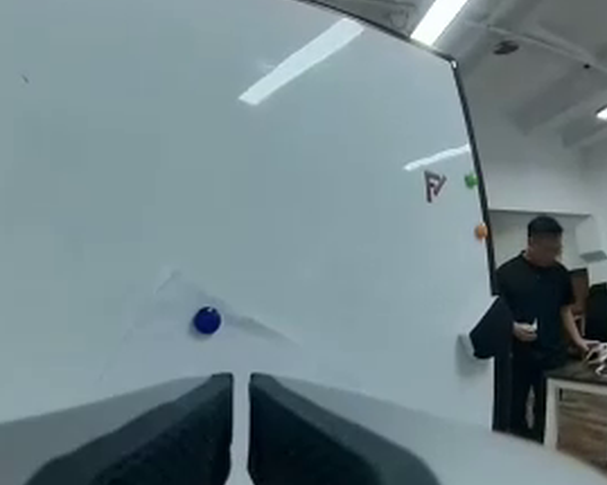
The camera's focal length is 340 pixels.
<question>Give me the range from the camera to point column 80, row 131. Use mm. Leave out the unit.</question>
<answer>327</answer>
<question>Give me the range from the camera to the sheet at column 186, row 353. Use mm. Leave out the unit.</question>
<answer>359</answer>
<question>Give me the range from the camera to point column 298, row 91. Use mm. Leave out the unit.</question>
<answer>494</answer>
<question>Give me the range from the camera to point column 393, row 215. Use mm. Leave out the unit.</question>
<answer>546</answer>
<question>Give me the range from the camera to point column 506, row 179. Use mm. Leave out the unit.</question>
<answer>4397</answer>
